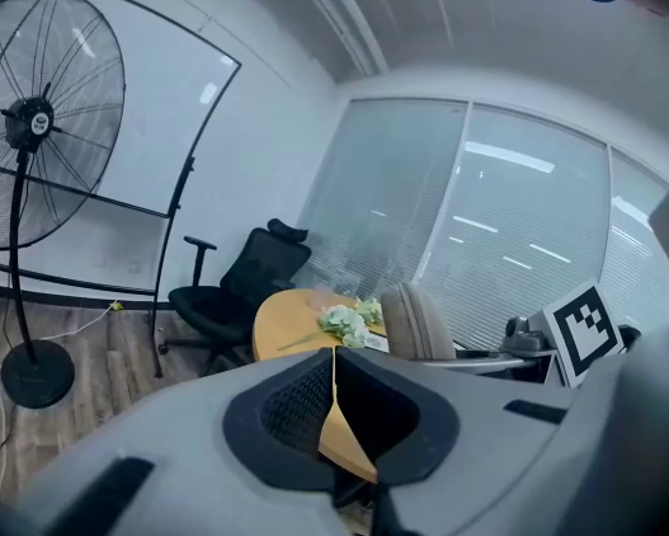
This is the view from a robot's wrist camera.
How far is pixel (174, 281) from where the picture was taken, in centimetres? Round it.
116 centimetres
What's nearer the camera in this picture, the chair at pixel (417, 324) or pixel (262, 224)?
the chair at pixel (417, 324)
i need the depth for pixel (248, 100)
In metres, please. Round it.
1.01 metres
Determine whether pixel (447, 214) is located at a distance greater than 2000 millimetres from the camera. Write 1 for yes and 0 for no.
0
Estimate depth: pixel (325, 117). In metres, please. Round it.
1.50 metres
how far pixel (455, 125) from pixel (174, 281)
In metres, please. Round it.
2.31 metres
